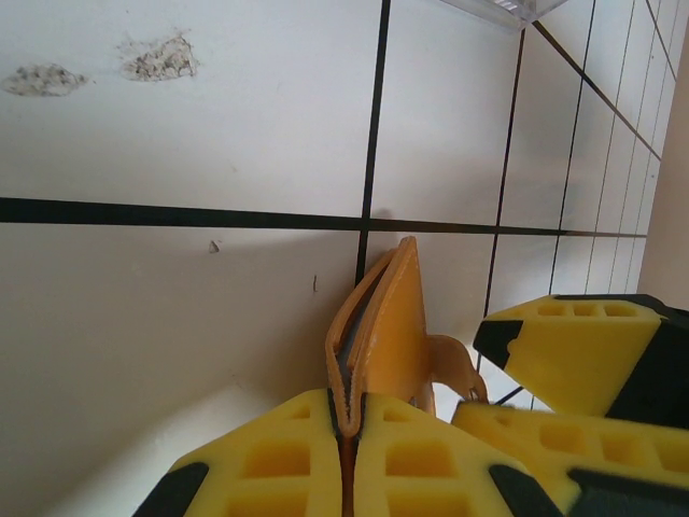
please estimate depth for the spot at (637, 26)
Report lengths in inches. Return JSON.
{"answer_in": 13.8}
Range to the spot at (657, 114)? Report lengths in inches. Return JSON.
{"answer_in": 18.9}
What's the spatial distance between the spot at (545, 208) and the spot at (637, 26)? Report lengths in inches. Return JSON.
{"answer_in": 8.9}
